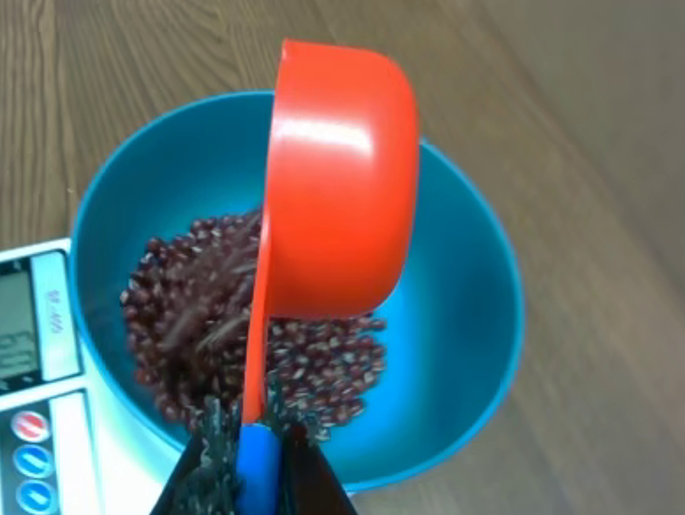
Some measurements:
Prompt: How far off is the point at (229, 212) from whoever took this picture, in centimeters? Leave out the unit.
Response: 27.6

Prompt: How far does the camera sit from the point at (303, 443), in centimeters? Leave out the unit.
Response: 8.0

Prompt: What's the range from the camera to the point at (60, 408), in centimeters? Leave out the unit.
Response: 23.1

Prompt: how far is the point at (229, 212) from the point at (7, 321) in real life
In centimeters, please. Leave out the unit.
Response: 11.4

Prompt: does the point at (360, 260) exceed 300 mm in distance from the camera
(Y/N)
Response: N.

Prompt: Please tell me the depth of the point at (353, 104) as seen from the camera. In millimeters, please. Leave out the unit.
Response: 105

